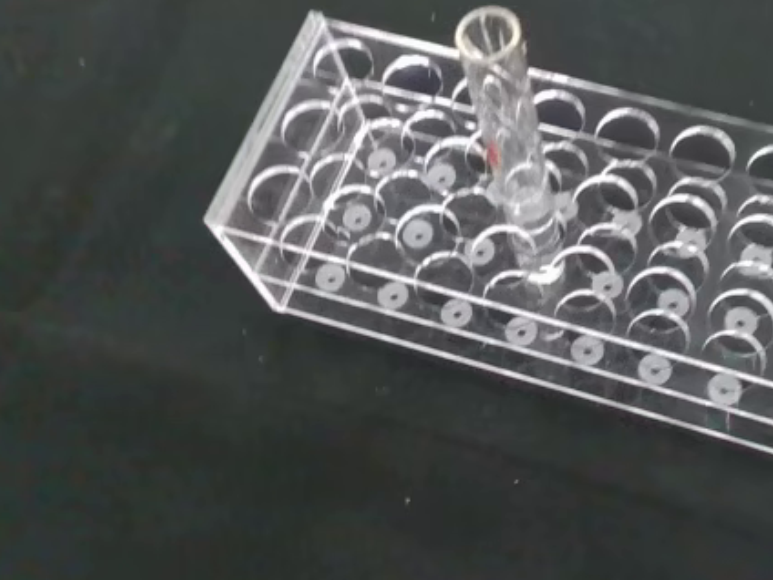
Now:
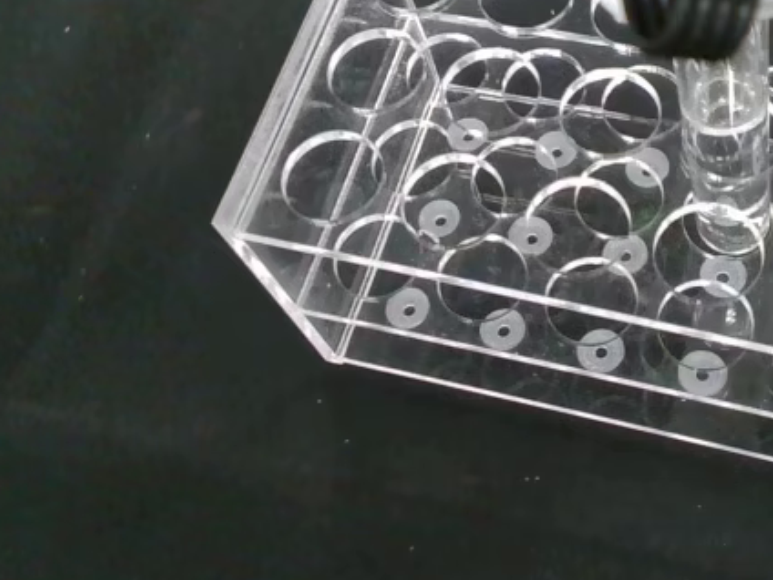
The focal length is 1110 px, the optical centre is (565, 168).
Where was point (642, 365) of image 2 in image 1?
[487, 324]
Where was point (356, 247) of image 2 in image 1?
[297, 236]
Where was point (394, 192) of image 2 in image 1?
[325, 201]
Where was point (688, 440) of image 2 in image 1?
[507, 374]
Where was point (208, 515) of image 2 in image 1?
[189, 405]
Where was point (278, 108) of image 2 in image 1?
[247, 149]
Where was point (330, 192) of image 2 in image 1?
[280, 201]
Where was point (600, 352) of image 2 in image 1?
[457, 314]
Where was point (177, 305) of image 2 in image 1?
[175, 267]
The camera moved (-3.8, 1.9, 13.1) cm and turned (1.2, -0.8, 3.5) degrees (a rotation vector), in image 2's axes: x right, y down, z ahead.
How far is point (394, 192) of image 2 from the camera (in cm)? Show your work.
Match in image 1: (325, 201)
Lens distortion: small
Without the rotation = (325, 201) rotated by (-1.2, 0.8, -3.5) degrees = (344, 238)
Parallax in x = 344 - 394 = -50 px
Pixels from centre = 344 - 565 = -221 px
Depth = (focal length * move right - pixels from centre * move ahead) / parallax = (1110 * (-3.8) - (-221) * 13.1) / (-50) = (-4218 - (-2895.1)) / (-50) = -1322.9 / (-50) = 26.5 cm
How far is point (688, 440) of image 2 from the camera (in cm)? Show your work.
Match in image 1: (507, 374)
Lens distortion: small
Without the rotation = (507, 374) rotated by (-1.2, 0.8, -3.5) degrees = (536, 401)
Parallax in x = 536 - 688 = -152 px
Pixels from centre = 536 - 565 = -29 px
Depth = (focal length * move right - pixels from centre * move ahead) / parallax = (1110 * (-3.8) - (-29) * 13.1) / (-152) = (-4218 - (-379.9)) / (-152) = -3838.1 / (-152) = 25.3 cm
